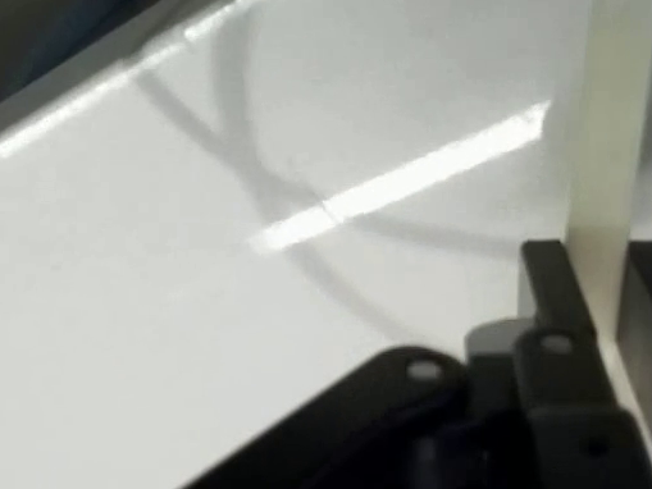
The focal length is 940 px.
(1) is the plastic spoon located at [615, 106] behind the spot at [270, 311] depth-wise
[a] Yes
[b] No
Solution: b
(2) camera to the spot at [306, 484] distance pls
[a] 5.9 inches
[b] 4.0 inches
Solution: b
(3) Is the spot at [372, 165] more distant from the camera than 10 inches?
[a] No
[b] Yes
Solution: a
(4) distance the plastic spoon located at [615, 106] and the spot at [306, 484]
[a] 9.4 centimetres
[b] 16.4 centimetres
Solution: a
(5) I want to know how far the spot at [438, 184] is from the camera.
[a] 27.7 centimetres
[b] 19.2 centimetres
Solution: b
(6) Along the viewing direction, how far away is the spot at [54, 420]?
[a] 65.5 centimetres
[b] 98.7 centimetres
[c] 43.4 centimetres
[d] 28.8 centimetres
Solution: d
